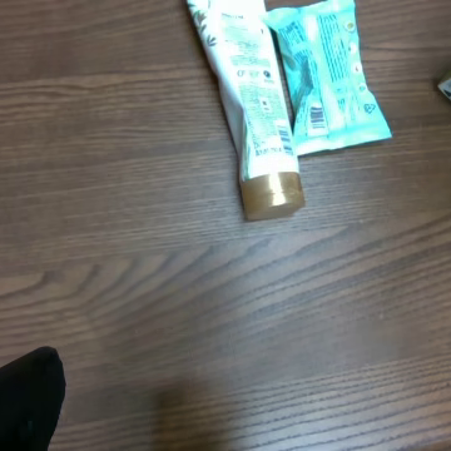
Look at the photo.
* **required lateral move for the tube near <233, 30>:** left
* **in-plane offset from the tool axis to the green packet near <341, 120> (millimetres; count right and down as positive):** [60, -1]
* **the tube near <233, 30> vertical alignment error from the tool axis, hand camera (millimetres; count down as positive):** -70
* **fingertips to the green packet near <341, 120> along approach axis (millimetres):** 275
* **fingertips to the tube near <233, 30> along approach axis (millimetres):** 295
